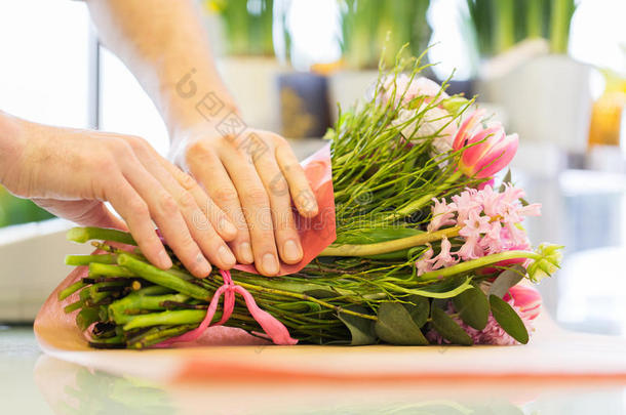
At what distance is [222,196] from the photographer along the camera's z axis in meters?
0.57

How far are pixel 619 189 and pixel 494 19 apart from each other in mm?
1238

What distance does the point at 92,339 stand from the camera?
0.53 metres

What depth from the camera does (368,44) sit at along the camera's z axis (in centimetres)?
334

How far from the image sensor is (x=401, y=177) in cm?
59

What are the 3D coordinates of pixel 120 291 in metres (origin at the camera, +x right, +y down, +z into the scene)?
(-0.17, 0.07, 0.52)

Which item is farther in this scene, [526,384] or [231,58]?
[231,58]

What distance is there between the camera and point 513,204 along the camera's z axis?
55cm

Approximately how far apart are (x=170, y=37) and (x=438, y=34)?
296 centimetres

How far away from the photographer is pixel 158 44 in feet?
2.48

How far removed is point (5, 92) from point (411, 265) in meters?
2.10

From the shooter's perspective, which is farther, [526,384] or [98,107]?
[98,107]

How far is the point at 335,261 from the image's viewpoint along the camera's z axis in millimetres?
577

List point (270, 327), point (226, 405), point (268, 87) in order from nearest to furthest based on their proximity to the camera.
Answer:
point (226, 405) → point (270, 327) → point (268, 87)

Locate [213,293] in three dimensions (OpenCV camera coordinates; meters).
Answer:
(-0.09, 0.08, 0.52)

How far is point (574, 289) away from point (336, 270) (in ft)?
6.69

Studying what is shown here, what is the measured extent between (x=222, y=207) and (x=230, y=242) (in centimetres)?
4

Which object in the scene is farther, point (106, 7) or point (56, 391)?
point (106, 7)

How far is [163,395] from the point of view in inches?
14.3

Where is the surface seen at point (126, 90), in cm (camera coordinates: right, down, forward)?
(-89, -56, 276)

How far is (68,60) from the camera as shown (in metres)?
2.53

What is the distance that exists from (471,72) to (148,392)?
3.40 meters

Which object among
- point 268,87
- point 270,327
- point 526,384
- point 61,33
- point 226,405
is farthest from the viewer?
point 268,87
